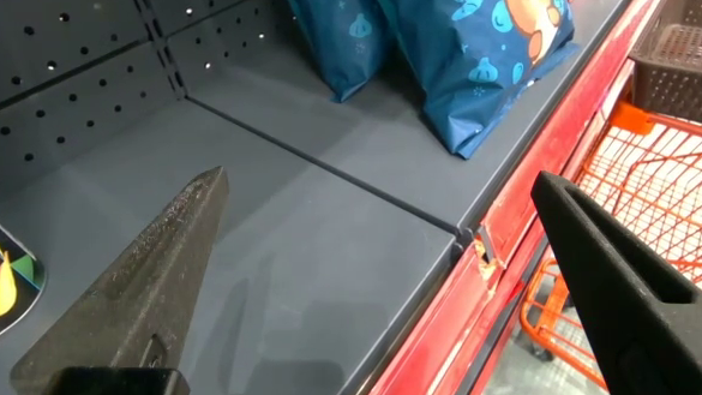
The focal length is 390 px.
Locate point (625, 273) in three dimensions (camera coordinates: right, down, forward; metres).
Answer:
(0.060, 0.017, 0.085)

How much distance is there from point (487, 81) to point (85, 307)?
1.003 feet

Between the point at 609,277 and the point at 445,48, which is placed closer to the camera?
the point at 609,277

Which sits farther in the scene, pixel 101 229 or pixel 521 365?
pixel 521 365

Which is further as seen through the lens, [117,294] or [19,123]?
[19,123]

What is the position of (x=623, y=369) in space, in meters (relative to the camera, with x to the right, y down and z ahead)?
(0.058, 0.037, 0.083)

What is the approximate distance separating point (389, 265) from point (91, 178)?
10.86 inches

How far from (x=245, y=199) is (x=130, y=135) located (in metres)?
0.170

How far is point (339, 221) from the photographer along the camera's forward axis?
0.283 m

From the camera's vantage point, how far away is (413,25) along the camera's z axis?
323mm

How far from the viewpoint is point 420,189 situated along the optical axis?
300 millimetres

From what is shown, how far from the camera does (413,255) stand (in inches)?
10.37

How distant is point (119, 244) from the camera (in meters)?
0.297

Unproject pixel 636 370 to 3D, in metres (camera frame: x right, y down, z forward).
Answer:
(0.058, 0.035, 0.079)

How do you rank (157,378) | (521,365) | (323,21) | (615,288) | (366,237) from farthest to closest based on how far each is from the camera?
(521,365), (323,21), (366,237), (615,288), (157,378)

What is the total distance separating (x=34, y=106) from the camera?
0.331 meters

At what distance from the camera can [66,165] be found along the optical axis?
36.0 cm

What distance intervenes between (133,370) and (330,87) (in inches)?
14.25

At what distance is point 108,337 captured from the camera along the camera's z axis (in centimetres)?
6.9

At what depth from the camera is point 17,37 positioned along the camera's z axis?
30.6cm

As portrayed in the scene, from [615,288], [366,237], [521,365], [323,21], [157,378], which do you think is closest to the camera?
[157,378]

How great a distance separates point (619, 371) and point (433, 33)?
284 mm
